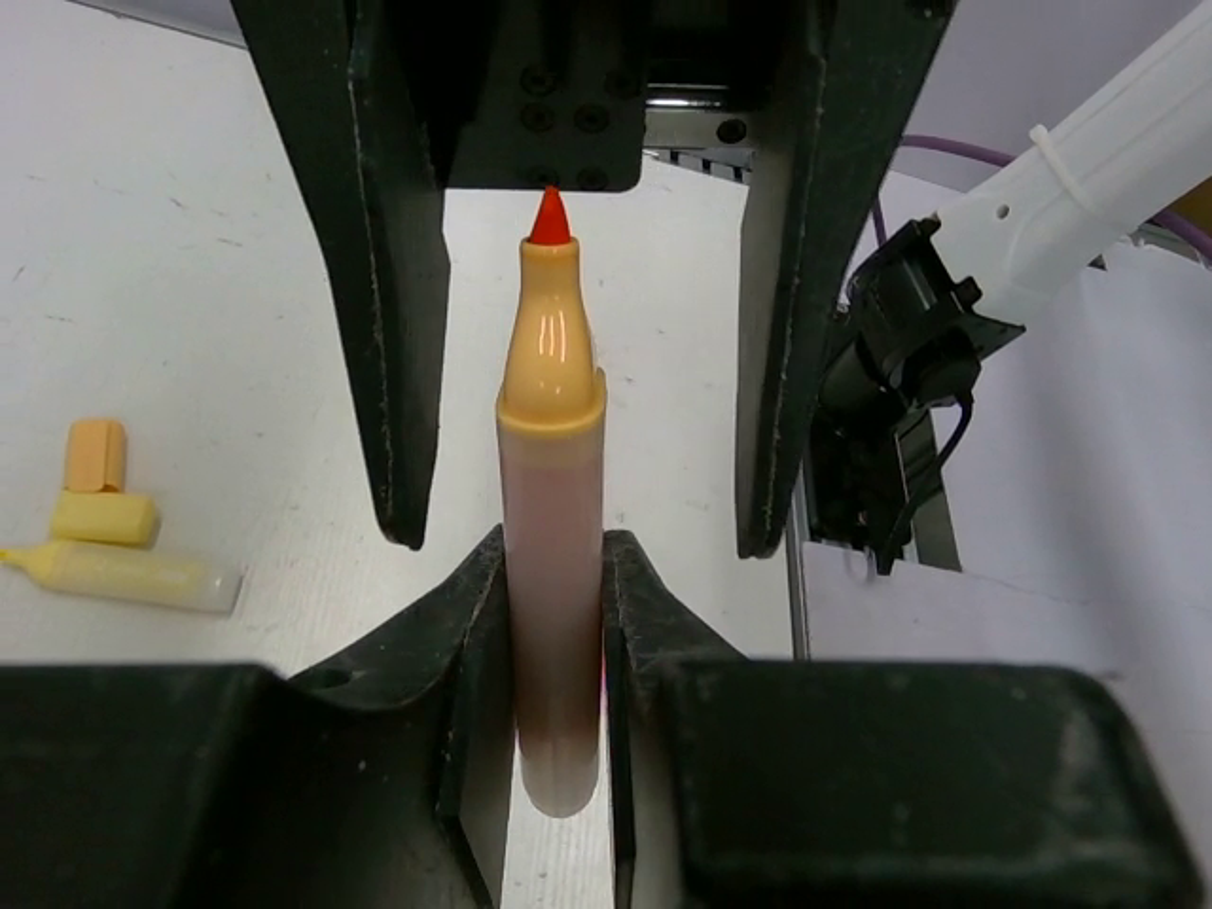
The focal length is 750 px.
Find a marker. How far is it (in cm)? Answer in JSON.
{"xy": [553, 389], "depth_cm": 9.1}
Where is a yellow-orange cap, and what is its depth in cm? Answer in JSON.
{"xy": [95, 468], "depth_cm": 35.6}
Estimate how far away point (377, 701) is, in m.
0.06
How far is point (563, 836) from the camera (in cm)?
34.6
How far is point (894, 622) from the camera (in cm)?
45.0
